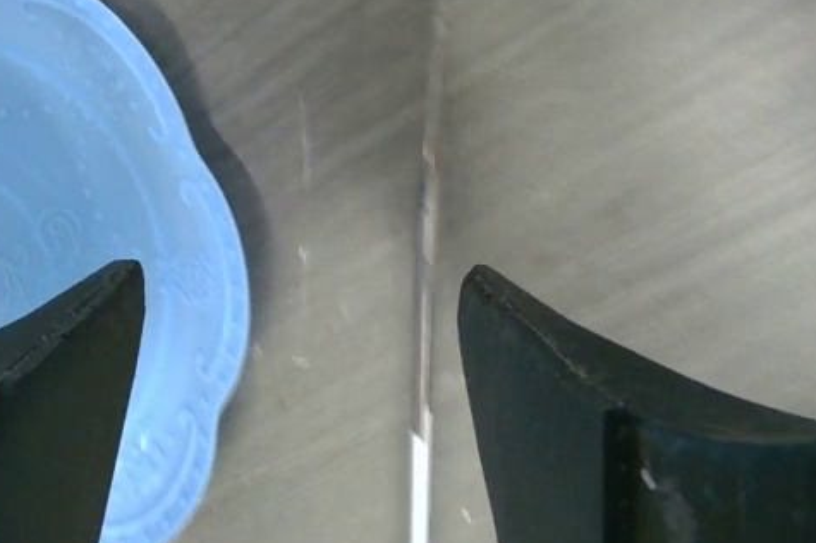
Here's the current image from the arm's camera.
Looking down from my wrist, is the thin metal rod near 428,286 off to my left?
no

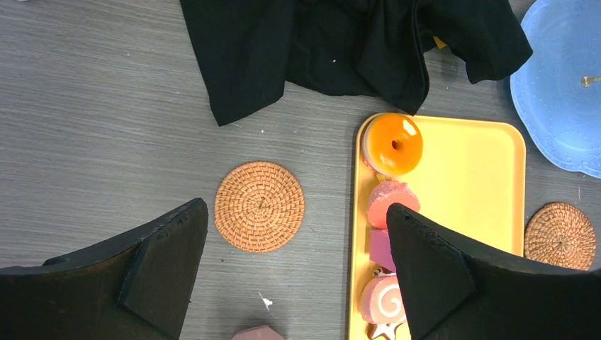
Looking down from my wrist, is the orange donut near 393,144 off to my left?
no

